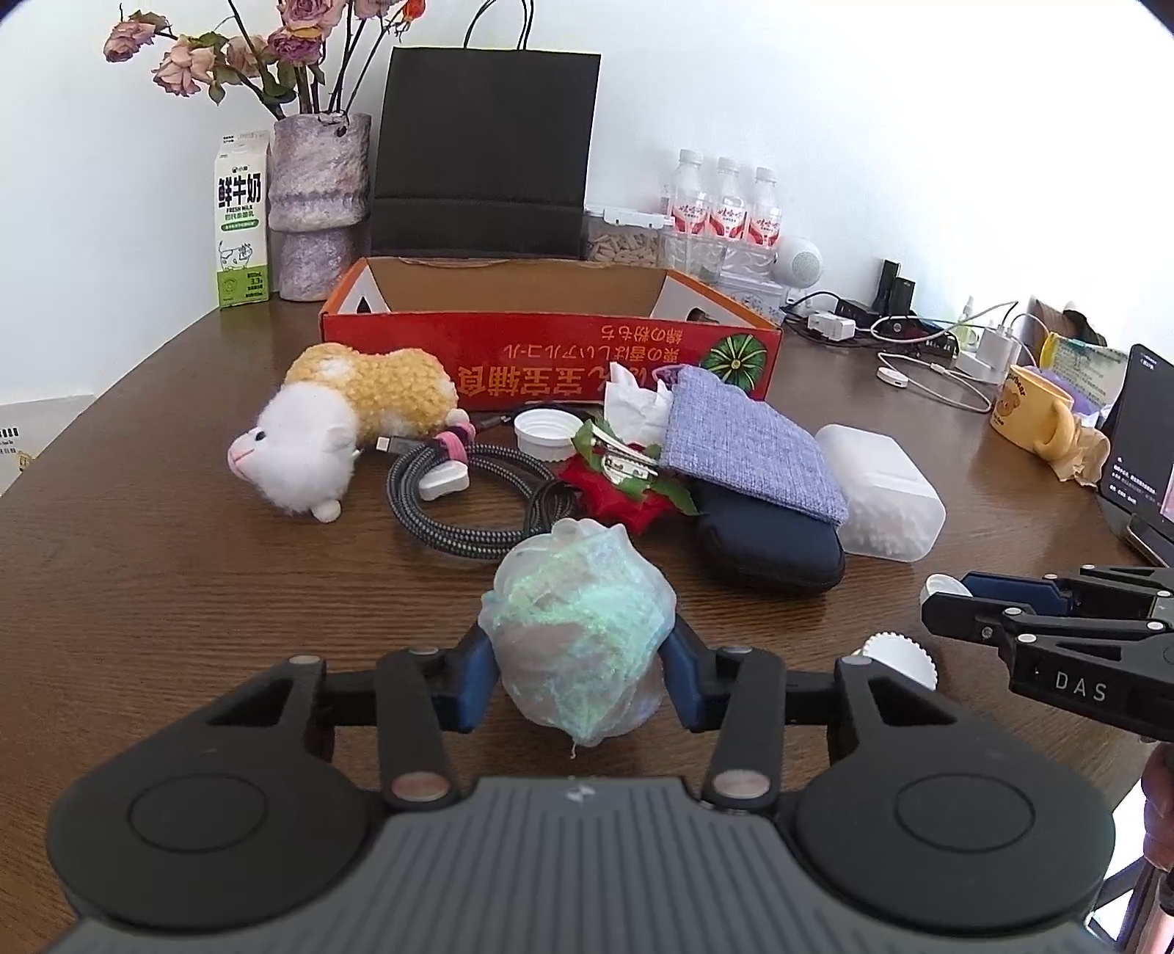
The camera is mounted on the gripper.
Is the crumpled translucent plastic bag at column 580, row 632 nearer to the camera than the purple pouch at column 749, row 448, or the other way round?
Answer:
crumpled translucent plastic bag
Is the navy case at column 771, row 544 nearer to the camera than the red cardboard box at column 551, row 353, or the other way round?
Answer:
navy case
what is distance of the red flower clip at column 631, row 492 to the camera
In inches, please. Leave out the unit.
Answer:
9.8
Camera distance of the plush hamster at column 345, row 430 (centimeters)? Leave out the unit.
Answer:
24.6
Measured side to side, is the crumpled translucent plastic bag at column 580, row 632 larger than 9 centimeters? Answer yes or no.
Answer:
no
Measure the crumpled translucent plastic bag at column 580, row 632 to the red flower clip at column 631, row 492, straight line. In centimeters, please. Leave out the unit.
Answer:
13.5
